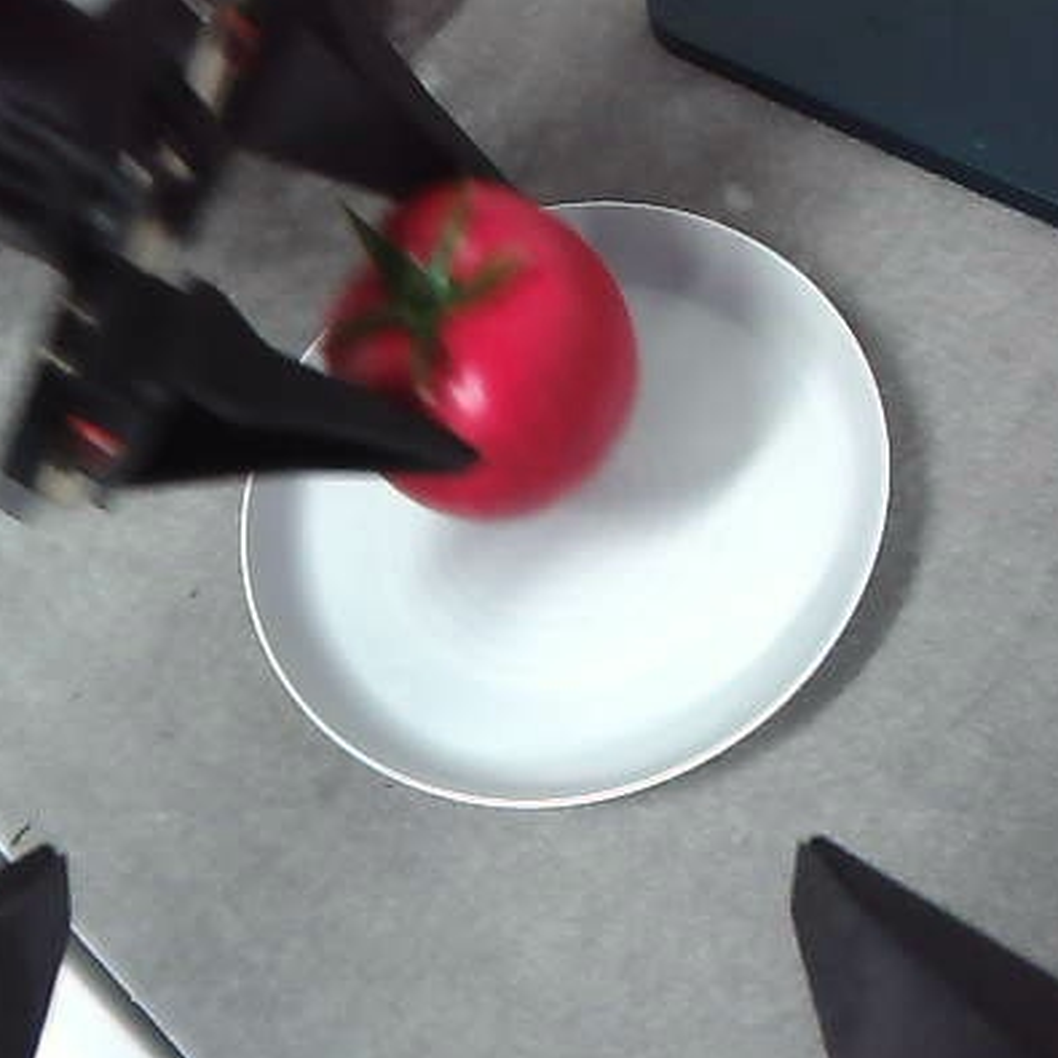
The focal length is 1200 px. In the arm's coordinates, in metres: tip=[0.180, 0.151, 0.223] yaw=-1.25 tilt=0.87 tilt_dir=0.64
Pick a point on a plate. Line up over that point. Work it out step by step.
Plate: pixel (732, 625)
Spot straight below the gripper: (717, 1043)
Offset right in the image: about 0.016 m
Offset up in the image: about 0.104 m
Image right, in the arm's axes = (cos(yaw), sin(yaw)) = (cos(-1.25), sin(-1.25)) = (0.315, -0.949)
Image up, in the arm's axes = (-sin(yaw), cos(yaw)) = (0.949, 0.315)
Move = offset right * image right + offset up * image up = 0.016 * (0.315, -0.949) + 0.104 * (0.949, 0.315) = (0.104, 0.018) m
New position = tip + move = (0.180, 0.151) + (0.104, 0.018) = (0.284, 0.169) m
Length of the move = sqrt(0.104^2 + 0.018^2) = 0.106 m
Lined up before the move (within 0.02 m)? 0.106 >= 0.02, so no
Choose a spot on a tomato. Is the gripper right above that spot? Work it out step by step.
Tomato: pixel (491, 354)
Spot straight below the gripper: (717, 1043)
Offset right in the image: about -0.024 m
Offset up in the image: about 0.141 m
Image right, in the arm's axes = (cos(yaw), sin(yaw)) = (cos(-1.25), sin(-1.25)) = (0.315, -0.949)
Image up, in the arm's axes = (-sin(yaw), cos(yaw)) = (0.949, 0.315)
Move = offset right * image right + offset up * image up = -0.024 * (0.315, -0.949) + 0.141 * (0.949, 0.315) = (0.126, 0.067) m
New position = tip + move = (0.180, 0.151) + (0.126, 0.067) = (0.306, 0.218) m
Length of the move = sqrt(0.126^2 + 0.067^2) = 0.143 m
Lined up (within 0.02 m)? 0.143 >= 0.02, so no
